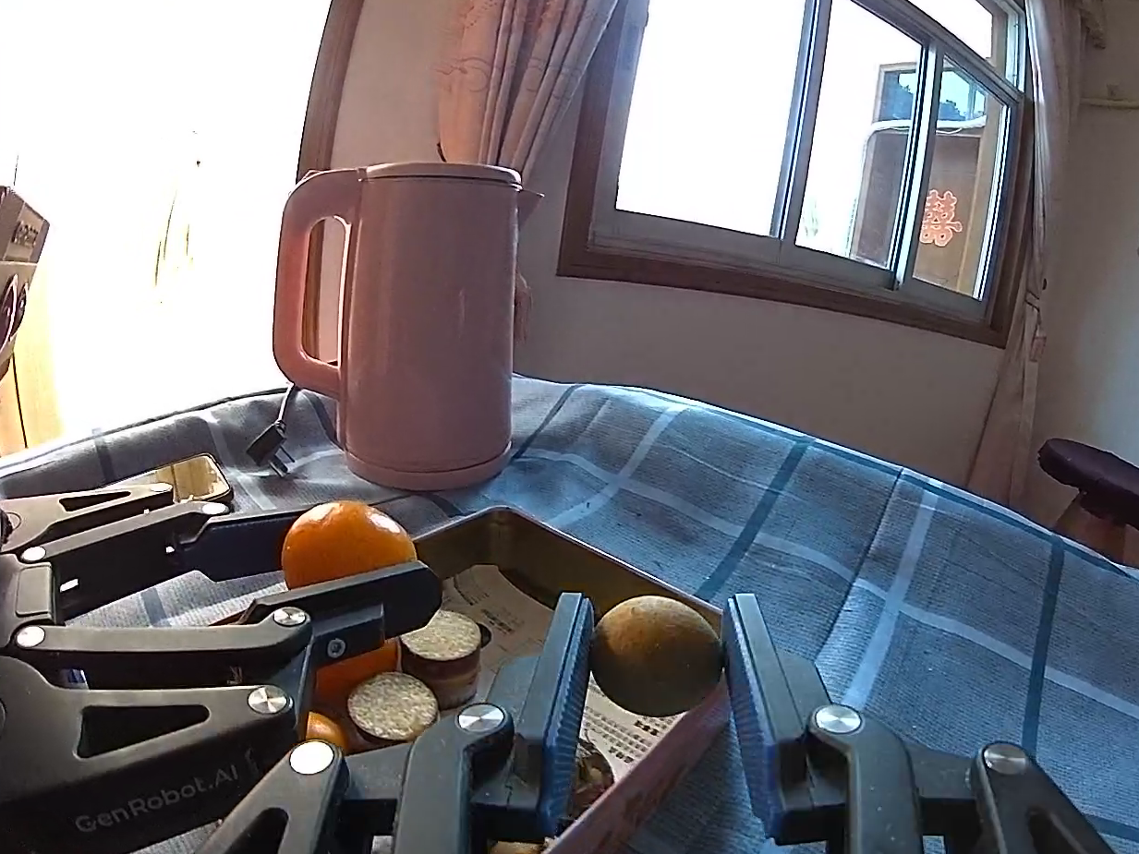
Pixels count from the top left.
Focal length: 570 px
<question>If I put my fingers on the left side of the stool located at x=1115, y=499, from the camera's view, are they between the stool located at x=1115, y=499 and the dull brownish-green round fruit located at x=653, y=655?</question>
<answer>yes</answer>
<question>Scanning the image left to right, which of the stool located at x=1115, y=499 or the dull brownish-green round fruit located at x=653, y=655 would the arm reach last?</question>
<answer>the stool</answer>
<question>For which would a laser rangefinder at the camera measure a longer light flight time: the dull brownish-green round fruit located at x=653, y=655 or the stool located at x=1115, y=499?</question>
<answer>the stool</answer>
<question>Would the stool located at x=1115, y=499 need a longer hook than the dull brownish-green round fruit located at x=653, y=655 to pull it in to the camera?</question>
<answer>yes</answer>
